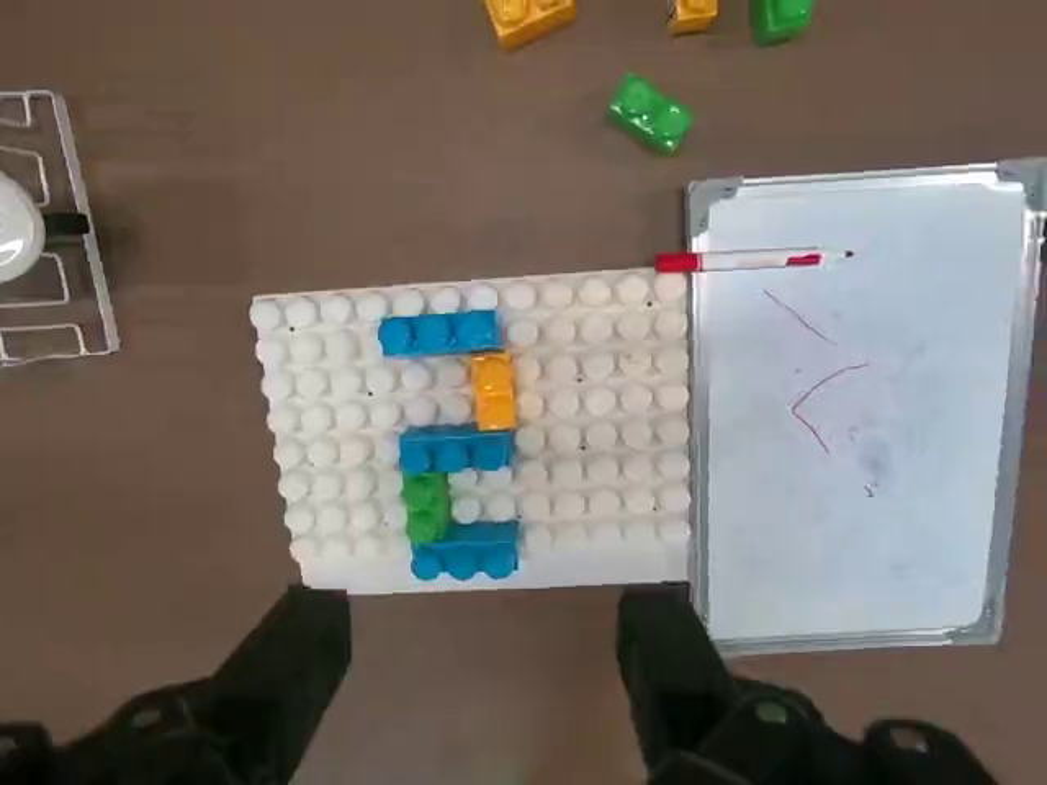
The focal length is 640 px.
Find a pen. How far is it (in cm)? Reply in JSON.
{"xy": [751, 260], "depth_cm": 52.8}
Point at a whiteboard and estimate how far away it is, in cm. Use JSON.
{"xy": [916, 493], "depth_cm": 57.5}
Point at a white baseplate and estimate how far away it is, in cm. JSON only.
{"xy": [606, 411], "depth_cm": 55.0}
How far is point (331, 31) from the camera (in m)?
0.526
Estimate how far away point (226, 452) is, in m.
0.612
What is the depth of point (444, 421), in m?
0.564
